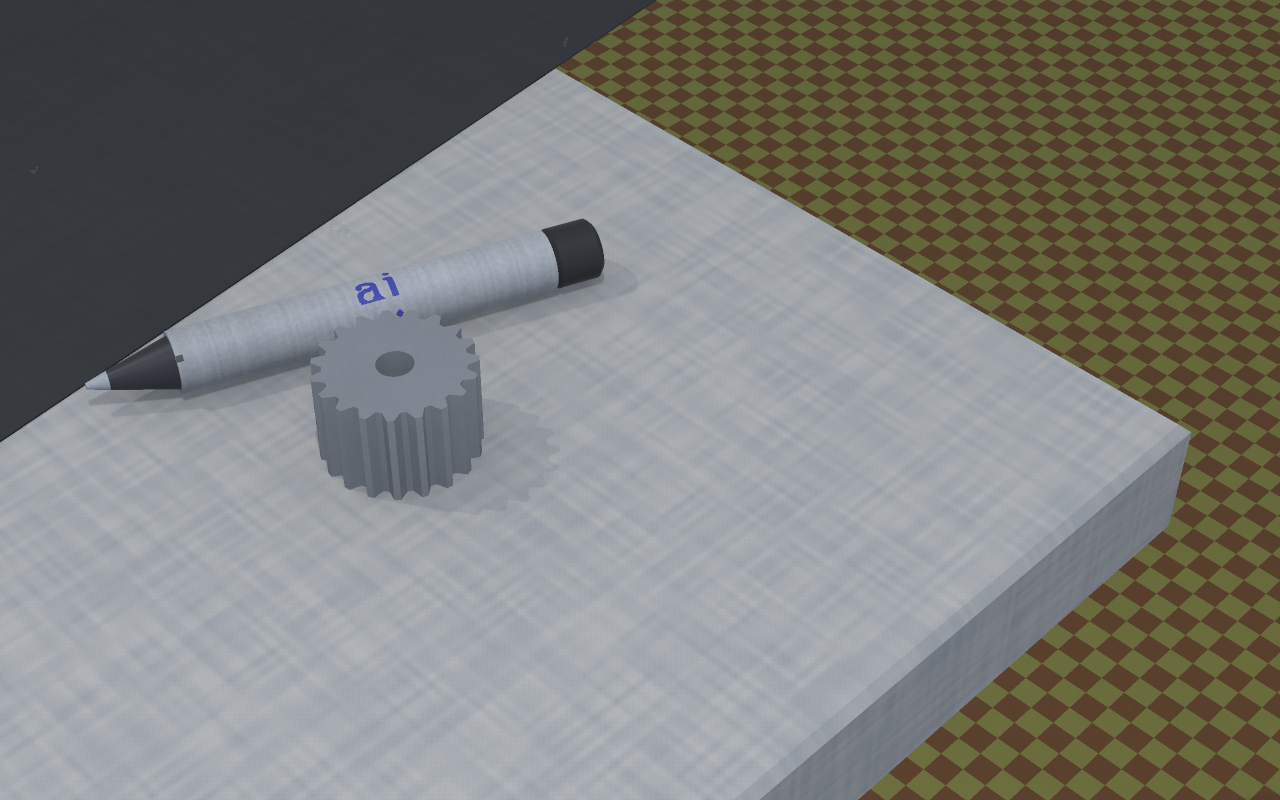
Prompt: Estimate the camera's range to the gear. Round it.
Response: Around 0.38 meters.

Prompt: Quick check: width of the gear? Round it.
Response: Around 0.03 meters.

